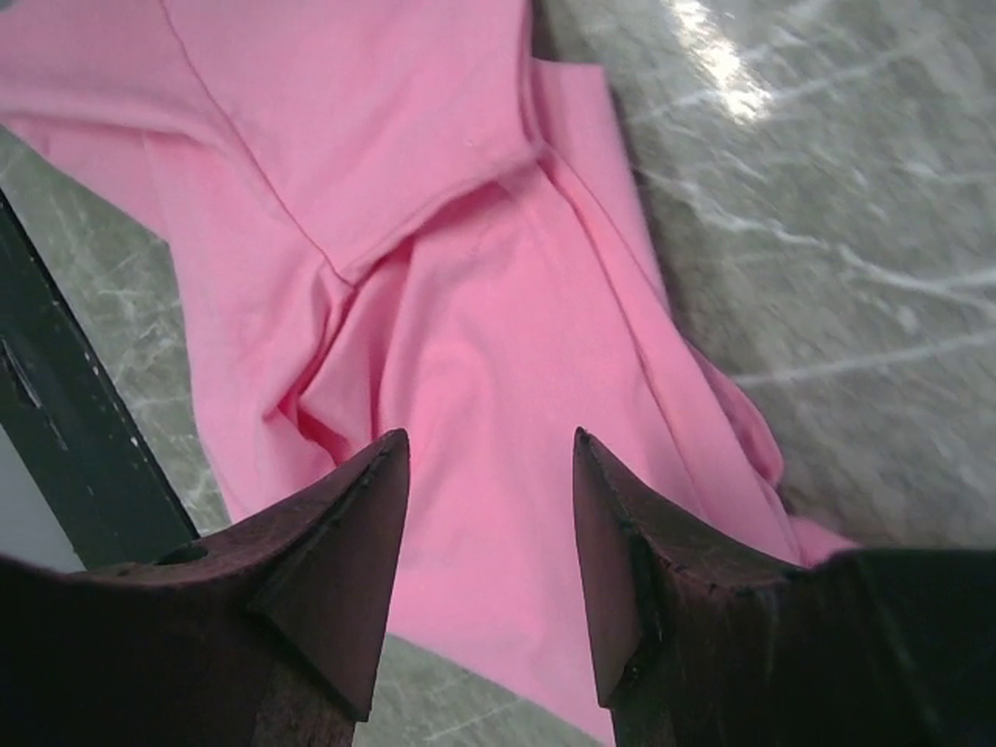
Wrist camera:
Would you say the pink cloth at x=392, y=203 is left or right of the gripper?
left

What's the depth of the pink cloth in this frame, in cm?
23.2

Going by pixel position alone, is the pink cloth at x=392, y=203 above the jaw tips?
yes

